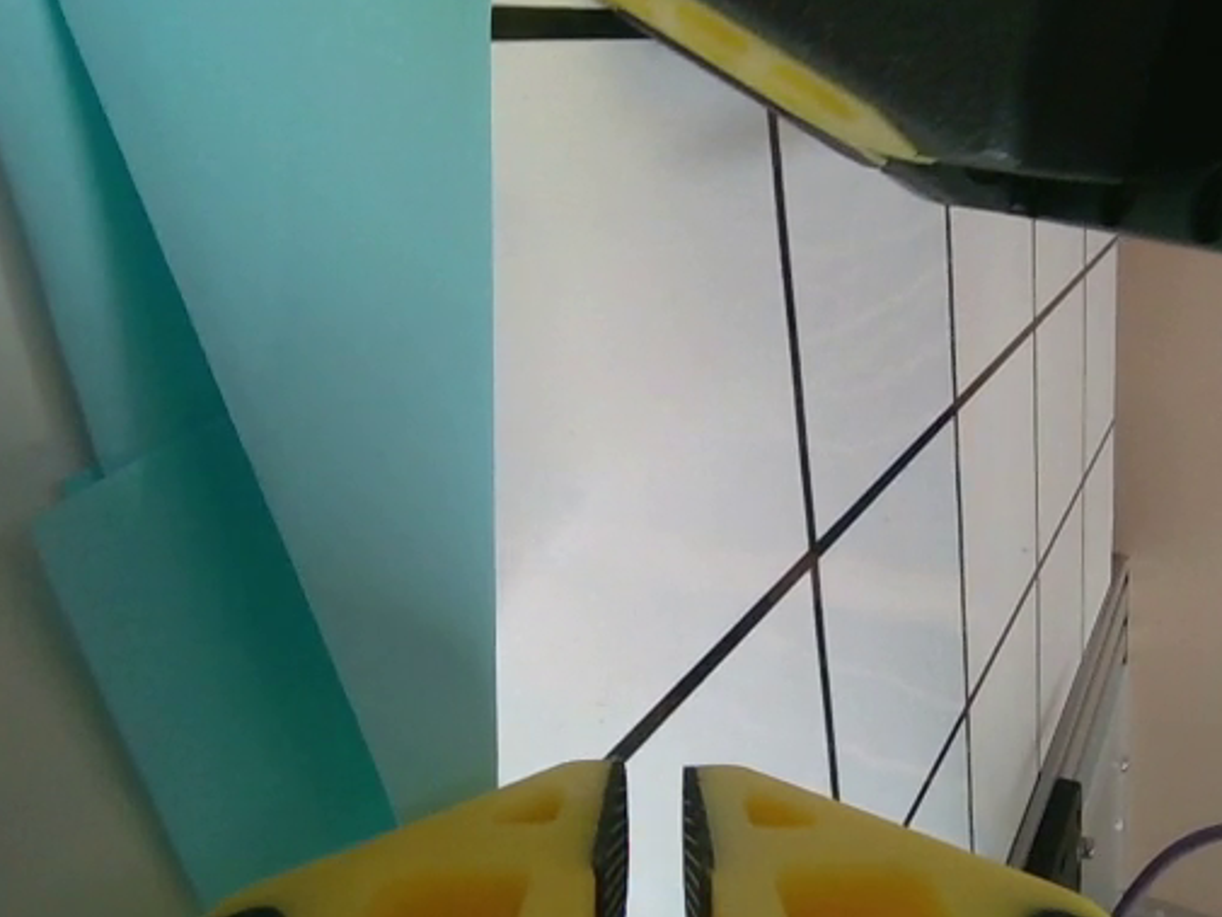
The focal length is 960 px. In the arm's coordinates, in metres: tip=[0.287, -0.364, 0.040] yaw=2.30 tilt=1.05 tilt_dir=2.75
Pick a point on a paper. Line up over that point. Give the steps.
Paper: at (260, 356)
Where the gripper would land: (439, 746)
Error right in the picture ~ -0.022 m
Error up in the picture ~ 0.044 m
Picture right, in the arm's axes = (cos(yaw), sin(yaw)) = (cos(2.30), sin(2.30)) = (-0.666, 0.746)
Picture up, in the arm's axes = (-sin(yaw), cos(yaw)) = (-0.746, -0.666)
Move = error right * picture right + error up * picture up = -0.022 * (-0.666, 0.746) + 0.044 * (-0.746, -0.666) = (-0.018, -0.046) m
New position = tip + move = (0.287, -0.364) + (-0.018, -0.046) = (0.269, -0.410) m
Length of the move = sqrt((-0.018)**2 + (-0.046)**2) = 0.049 m
Lined up already (within 0.02 m)? 0.049 >= 0.02, so no
